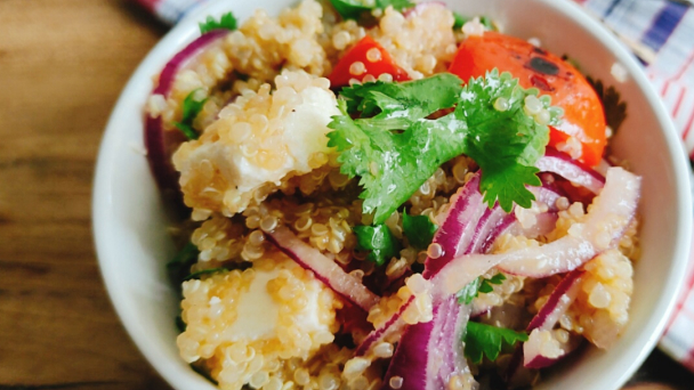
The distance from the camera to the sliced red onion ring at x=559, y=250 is 14.5cm.
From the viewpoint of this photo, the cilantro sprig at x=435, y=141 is 14.5cm away.
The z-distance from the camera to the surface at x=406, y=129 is 14.4cm.
